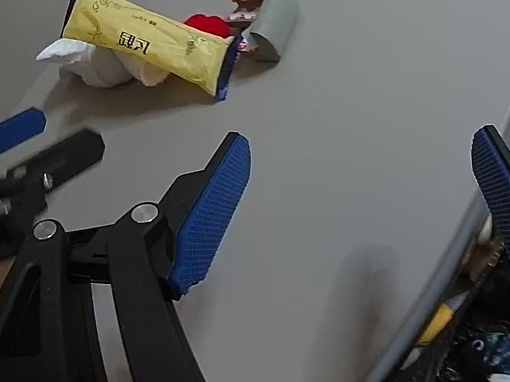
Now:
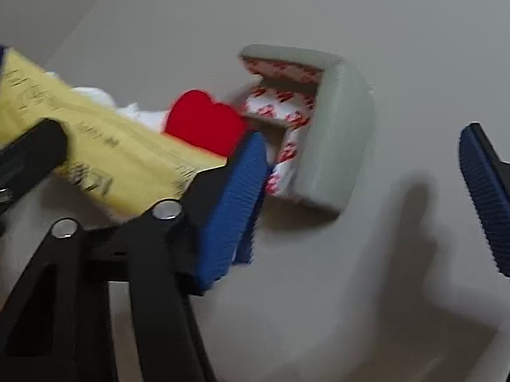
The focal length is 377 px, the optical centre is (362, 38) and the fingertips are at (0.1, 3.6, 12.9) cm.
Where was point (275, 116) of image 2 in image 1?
[245, 18]
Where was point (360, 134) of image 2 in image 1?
[289, 16]
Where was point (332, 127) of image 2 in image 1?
[271, 8]
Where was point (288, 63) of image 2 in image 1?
out of view
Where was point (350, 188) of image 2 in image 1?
[284, 46]
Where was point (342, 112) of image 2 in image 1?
[278, 2]
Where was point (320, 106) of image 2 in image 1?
out of view
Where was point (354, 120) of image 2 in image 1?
[285, 7]
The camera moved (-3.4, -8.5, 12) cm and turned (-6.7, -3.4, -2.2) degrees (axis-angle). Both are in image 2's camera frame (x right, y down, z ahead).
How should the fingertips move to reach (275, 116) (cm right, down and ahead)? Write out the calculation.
Match in image 1: (245, 18)
Lens distortion: small
Corrected for the turn = (245, 18) rotated by (6.7, 3.4, 2.2) degrees = (269, -30)
Shift in y = -30 − 116 = -146 px
Pixels from centre = -30 − 38 = -68 px
Depth = (focal length × move down − pixels from centre × move ahead) ÷ shift = (377 × (-8.5) − (-68) × 12) ÷ (-146) = (-3204.5 − (-816)) ÷ (-146) = -2388.5 ÷ (-146) = 16.4 cm
Right of the camera ≈ -3.9 cm
Down from the camera ≈ 3.5 cm
Offset = (right, down, depth) − fingertips = (-3.9, 3.5, 16.4) − (0.1, 3.6, 12.9) = (-4.0, -0.1, 3.5) cm
Between the fingers? no
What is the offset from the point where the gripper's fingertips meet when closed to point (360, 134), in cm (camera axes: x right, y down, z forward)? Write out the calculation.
Match in image 1: (289, 16)
Lens distortion: small
Corrected for the turn = (289, 16) rotated by (6.7, 3.4, 2.2) degrees = (313, -31)
Shift in y = -31 − 134 = -165 px
Pixels from centre = -31 − 38 = -69 px
Depth = (focal length × move down − pixels from centre × move ahead) ÷ shift = (377 × (-8.5) − (-69) × 12) ÷ (-165) = (-3204.5 − (-828)) ÷ (-165) = -2376.5 ÷ (-165) = 14.4 cm
Right of the camera = (x − centre x) × depth ÷ focal length = (360 − 362) × 14.4 ÷ 377 = -0.1 cm
Down from the camera = (y − centre y) × depth ÷ focal length = (134 − 38) × 14.4 ÷ 377 = 3.7 cm
Offset = (right, down, depth) − fingertips = (-0.1, 3.7, 14.4) − (0.1, 3.6, 12.9) = (-0.2, 0.1, 1.5) cm
Between the fingers? maybe
